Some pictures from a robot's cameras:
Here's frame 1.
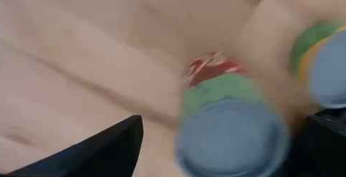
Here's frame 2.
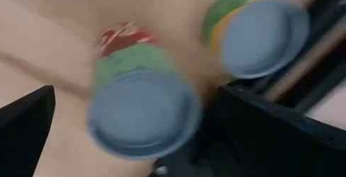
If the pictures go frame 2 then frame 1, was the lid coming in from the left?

yes

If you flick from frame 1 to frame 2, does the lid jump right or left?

left

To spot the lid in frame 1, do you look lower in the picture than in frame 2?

yes

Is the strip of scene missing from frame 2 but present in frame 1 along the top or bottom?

top

